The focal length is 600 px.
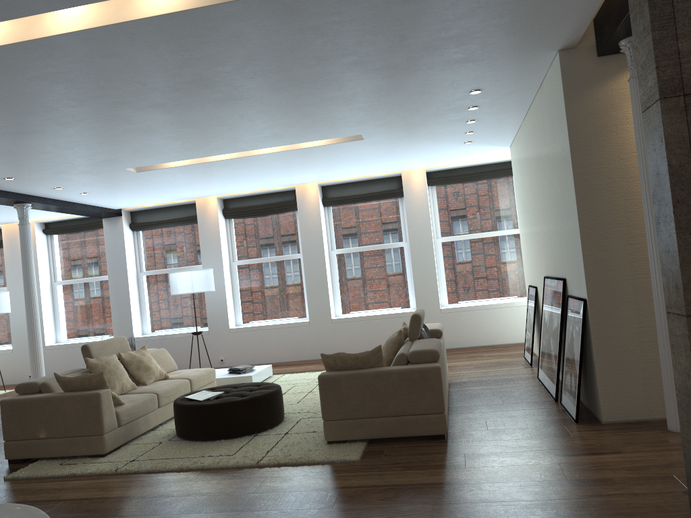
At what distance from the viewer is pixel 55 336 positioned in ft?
37.6

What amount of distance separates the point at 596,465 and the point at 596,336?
1.22 m

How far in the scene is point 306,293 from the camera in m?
10.3

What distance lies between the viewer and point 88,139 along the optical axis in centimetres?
596

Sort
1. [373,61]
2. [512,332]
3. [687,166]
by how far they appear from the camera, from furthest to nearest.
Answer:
1. [512,332]
2. [373,61]
3. [687,166]

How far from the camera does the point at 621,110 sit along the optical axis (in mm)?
4722

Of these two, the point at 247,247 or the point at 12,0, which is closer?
the point at 12,0

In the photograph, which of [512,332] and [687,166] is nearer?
[687,166]

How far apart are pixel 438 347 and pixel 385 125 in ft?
9.05

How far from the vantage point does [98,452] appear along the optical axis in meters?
5.22

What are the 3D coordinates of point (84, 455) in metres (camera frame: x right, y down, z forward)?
(-2.34, 1.76, 5.36)

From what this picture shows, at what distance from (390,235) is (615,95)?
233 inches

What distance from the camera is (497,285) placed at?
33.0 ft

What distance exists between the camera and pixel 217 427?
5.36 meters

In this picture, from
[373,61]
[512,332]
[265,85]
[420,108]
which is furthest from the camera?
[512,332]

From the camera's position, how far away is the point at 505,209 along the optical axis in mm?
10080

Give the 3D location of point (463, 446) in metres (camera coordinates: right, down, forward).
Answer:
(0.89, 1.41, 4.52)

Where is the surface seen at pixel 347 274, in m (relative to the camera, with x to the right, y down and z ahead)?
(0.04, 0.28, 10.50)

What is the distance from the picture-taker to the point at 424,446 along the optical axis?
15.2 ft

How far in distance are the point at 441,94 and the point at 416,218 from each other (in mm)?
4382

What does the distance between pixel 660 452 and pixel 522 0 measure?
3.07 meters

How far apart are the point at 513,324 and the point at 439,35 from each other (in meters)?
6.39

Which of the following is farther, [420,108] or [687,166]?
[420,108]
